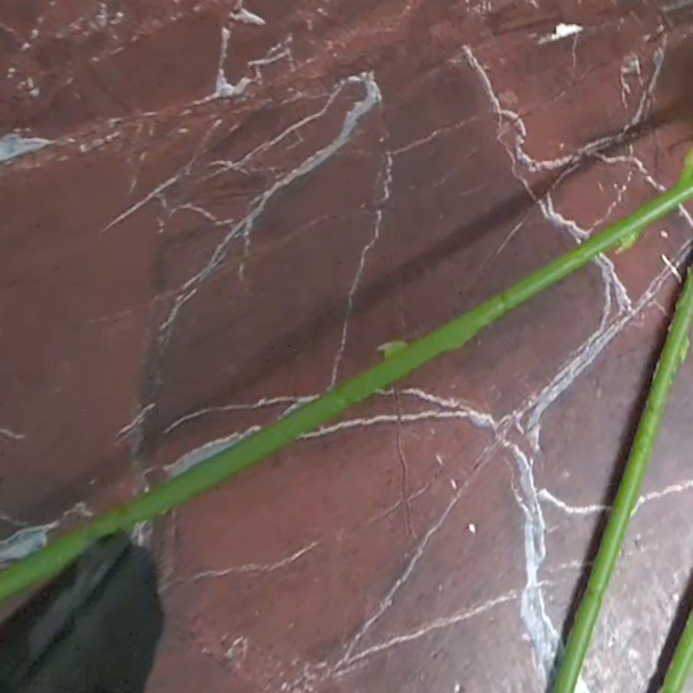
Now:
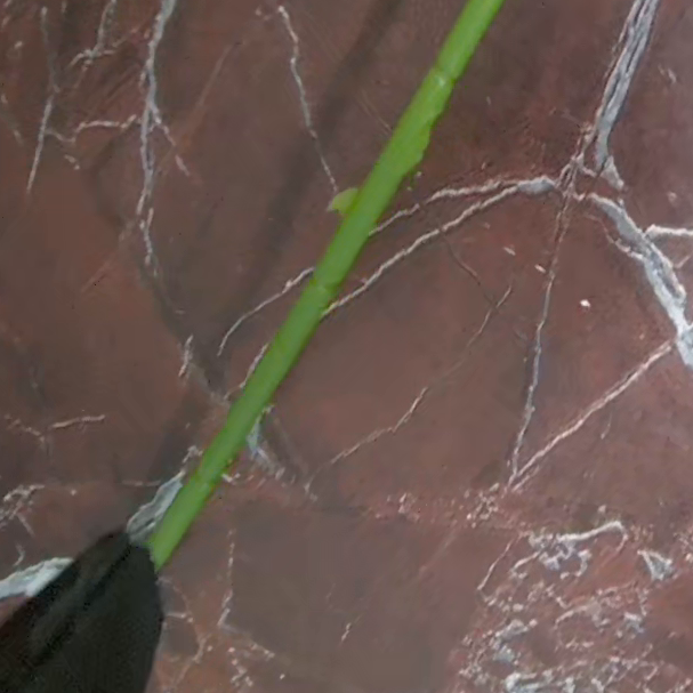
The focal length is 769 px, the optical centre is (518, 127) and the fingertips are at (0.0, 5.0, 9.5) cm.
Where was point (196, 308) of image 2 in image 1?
[174, 384]
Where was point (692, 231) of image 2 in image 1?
[568, 507]
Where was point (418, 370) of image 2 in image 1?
[320, 524]
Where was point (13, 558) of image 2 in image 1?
out of view
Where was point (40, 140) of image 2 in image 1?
[147, 198]
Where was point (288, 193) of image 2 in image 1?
[305, 333]
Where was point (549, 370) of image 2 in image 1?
[419, 573]
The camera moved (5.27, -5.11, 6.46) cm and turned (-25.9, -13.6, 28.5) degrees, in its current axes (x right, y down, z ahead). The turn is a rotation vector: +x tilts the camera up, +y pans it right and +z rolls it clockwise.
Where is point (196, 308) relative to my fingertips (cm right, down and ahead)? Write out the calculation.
Same point in image 1: (174, 384)
Lens distortion: small
Corrected for the turn = (174, 384) rotated by (25.9, 13.6, -28.5) degrees = (449, 108)
Parallax in x = 449 - 196 = 253 px
Pixels from centre = 449 - 518 = -69 px
Depth = (focal length * move right - pixels from centre * move ahead) / parallax = (769 * 5.27 - (-69) * 6.46) / 253 = (4052.63 - (-445.74)) / 253 = 4498.37 / 253 = 17.8 cm
Right of the camera ≈ -7.4 cm
Down from the camera ≈ 3.9 cm
From the fingertips = (right, down, depth) - fingertips = (-7.4, 3.9, 17.8) - (0.0, 5.0, 9.5) = (-7.4, -1.1, 8.3) cm
Between the fingers? no
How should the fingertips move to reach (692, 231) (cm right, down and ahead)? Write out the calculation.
Same point in image 1: (568, 507)
Lens distortion: small, but non-square pixels can throw off triangulation
Depth ≈ 16.5 cm
Right of the camera = (x - centre x) * depth / focal length = (692 - 518) * 16.5 / 769 = 3.7 cm
Down from the camera = (y - centre y) * depth / focal length = (231 - 127) * 16.5 / 769 = 2.2 cm
From the fingertips = (right, down, depth) - fingertips = (3.7, 2.2, 16.5) - (0.0, 5.0, 9.5) = (3.7, -2.8, 7.0) cm
Between the fingers? no
